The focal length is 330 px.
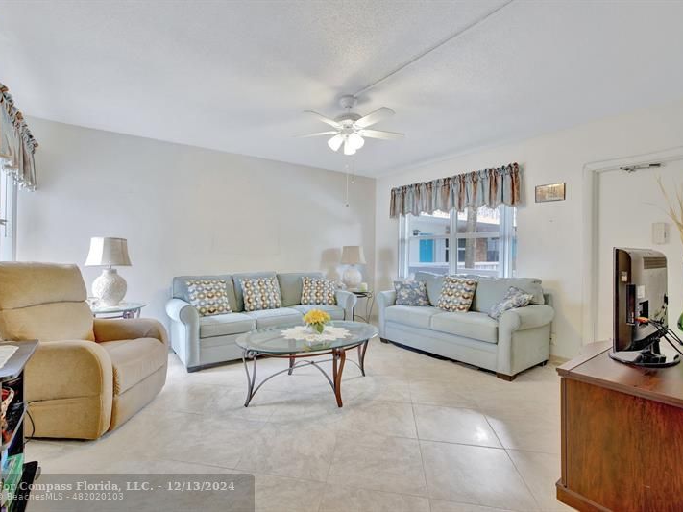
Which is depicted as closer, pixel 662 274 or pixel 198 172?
pixel 662 274

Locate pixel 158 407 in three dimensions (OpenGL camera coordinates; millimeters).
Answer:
(-1343, -1109, -2371)

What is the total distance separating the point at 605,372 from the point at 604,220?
2.48 meters

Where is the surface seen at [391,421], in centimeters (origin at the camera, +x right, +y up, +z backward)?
(33, -111, -226)

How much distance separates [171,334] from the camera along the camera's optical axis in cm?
365

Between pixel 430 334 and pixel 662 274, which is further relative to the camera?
pixel 430 334

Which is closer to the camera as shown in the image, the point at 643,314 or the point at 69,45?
the point at 643,314

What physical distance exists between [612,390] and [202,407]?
2406 millimetres

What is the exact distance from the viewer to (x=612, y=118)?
321cm

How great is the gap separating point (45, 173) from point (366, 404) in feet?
12.0

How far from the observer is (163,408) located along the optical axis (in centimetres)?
236

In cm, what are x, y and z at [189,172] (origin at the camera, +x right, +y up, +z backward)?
(-184, 101, -394)

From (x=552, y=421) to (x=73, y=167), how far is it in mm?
4681

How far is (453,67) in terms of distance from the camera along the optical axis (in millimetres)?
2300

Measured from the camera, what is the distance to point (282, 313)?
12.2ft

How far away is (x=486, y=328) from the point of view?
3.17m

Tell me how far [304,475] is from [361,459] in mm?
331

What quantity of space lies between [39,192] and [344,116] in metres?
2.99

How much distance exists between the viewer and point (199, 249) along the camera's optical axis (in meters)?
4.01

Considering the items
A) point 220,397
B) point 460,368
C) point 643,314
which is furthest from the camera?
point 460,368

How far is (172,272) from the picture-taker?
12.5 ft

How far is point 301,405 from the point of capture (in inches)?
96.7

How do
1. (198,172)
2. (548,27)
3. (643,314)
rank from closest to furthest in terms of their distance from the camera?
1. (643,314)
2. (548,27)
3. (198,172)
